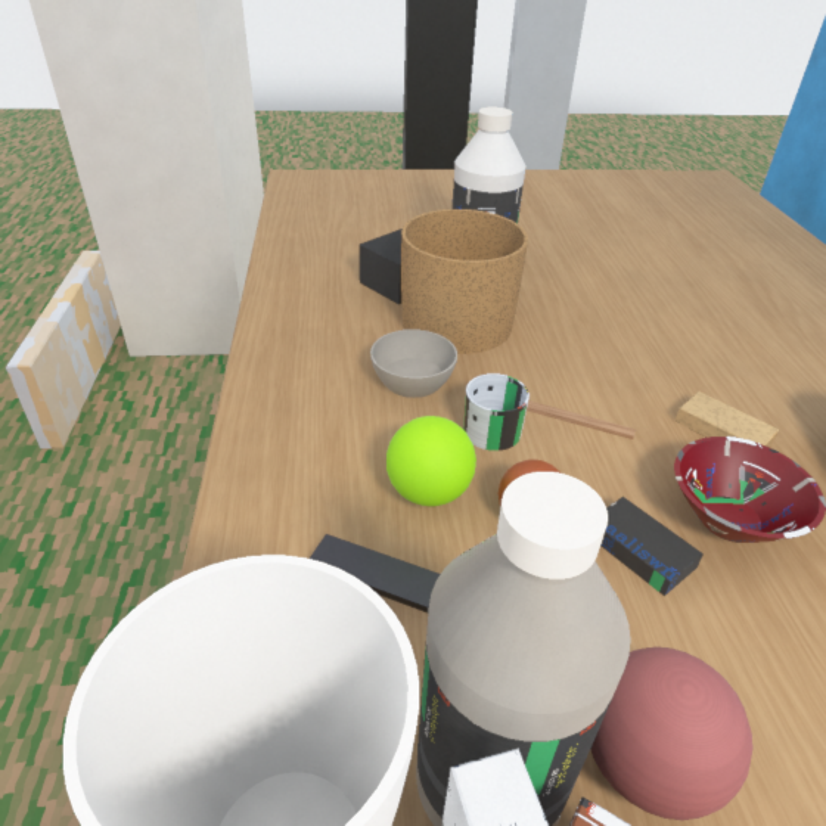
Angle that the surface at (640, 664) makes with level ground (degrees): 38
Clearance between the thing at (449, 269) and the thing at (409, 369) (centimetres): 1.4
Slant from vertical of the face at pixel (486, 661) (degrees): 30
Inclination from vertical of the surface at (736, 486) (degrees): 39
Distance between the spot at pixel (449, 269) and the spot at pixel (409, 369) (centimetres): 8.5
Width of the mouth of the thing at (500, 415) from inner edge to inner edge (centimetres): 4.1
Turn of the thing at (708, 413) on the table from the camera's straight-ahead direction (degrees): 46
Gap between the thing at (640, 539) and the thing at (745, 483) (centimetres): 1.7
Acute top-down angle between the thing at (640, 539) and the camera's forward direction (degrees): 40
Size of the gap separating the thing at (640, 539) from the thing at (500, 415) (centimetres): 8.5
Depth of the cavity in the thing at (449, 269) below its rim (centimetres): 8.1
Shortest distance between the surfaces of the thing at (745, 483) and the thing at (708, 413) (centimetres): 3.0
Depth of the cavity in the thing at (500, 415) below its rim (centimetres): 3.2
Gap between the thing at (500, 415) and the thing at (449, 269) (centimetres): 7.8
